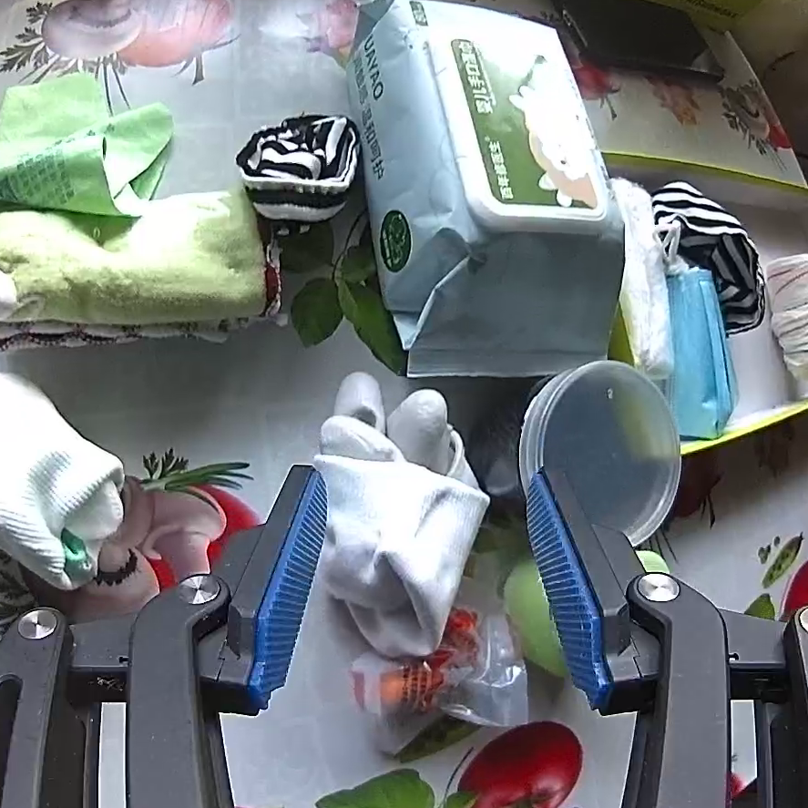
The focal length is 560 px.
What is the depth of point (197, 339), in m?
0.206
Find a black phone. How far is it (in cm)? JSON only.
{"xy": [615, 29], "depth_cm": 34.3}
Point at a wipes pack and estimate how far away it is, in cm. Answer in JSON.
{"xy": [494, 210], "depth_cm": 18.7}
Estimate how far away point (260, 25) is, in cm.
24.9
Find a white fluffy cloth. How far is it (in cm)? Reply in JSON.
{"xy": [403, 523], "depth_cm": 16.9}
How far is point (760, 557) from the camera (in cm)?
28.9
